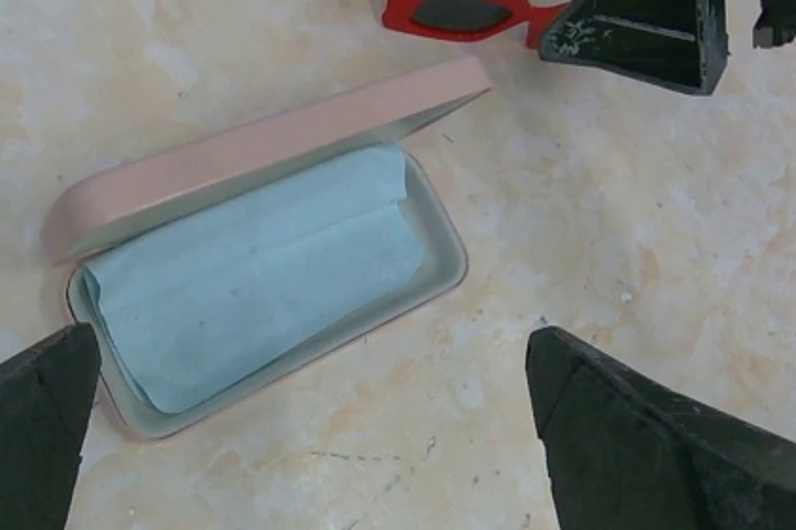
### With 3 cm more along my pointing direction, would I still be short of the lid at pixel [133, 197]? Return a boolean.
true

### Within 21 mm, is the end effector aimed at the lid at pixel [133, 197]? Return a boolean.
false

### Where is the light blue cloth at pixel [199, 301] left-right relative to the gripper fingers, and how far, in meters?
left by 0.043 m

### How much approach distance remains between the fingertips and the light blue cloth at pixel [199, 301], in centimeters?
8.5 cm

